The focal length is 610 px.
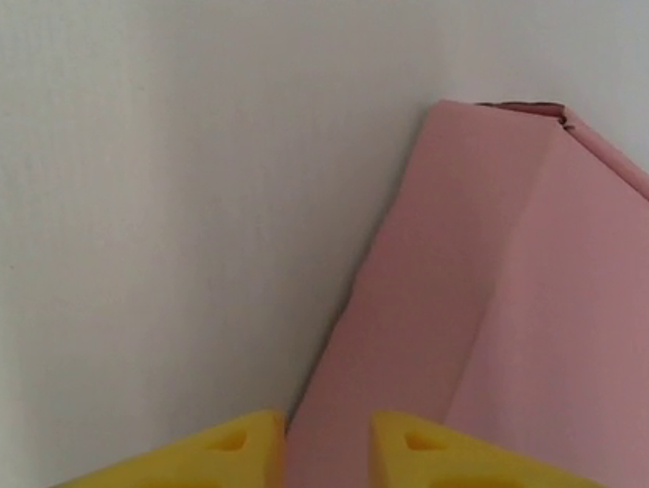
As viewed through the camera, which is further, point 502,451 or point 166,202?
point 166,202

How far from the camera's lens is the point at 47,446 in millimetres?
120

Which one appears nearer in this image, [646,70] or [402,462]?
[402,462]

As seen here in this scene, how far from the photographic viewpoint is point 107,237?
12.0 cm

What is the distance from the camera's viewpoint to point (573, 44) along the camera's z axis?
0.186 metres

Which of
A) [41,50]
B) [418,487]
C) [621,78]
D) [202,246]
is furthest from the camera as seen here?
[621,78]

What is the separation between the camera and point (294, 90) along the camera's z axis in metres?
0.139

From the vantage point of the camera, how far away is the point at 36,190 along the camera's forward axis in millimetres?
112

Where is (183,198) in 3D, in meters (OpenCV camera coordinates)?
(-0.029, -0.010, 0.127)

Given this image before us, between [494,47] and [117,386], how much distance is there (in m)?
0.132

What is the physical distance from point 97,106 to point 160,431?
69 mm

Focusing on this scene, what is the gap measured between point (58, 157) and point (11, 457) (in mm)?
57

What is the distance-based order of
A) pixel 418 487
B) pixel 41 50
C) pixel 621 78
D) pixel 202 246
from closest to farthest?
1. pixel 418 487
2. pixel 41 50
3. pixel 202 246
4. pixel 621 78

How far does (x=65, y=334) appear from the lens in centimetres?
11.8

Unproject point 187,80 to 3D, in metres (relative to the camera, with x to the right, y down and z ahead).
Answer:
(-0.028, -0.034, 0.124)

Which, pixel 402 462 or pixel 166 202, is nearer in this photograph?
pixel 402 462

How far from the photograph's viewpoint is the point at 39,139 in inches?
4.35

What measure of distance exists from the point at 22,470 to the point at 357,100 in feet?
0.351

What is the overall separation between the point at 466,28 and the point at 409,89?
0.087ft

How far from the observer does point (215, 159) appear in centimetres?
12.9

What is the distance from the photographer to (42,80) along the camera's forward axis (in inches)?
4.30

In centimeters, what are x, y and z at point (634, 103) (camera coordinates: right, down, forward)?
(10.8, -4.9, 20.6)
